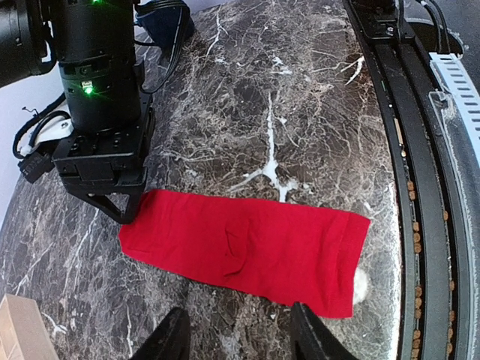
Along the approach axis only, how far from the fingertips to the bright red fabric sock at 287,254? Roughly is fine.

9cm.

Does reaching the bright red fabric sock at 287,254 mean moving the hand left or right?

Right.

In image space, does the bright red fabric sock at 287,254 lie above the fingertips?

Yes.

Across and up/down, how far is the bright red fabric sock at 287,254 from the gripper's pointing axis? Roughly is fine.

Right 4cm, down 5cm.

